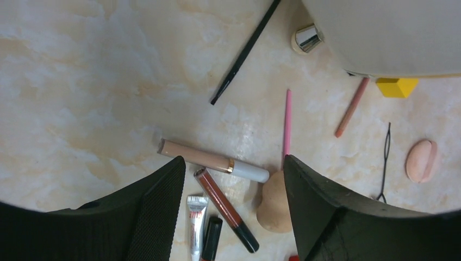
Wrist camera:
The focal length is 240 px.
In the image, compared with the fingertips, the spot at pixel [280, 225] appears lower.
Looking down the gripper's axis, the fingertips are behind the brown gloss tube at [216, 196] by 0.9 cm.
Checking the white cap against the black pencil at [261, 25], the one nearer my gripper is the white cap.
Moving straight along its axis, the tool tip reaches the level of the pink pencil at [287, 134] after 6.7 cm.
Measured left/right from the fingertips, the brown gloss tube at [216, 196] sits 1.6 cm left.
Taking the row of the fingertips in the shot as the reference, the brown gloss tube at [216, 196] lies below it.
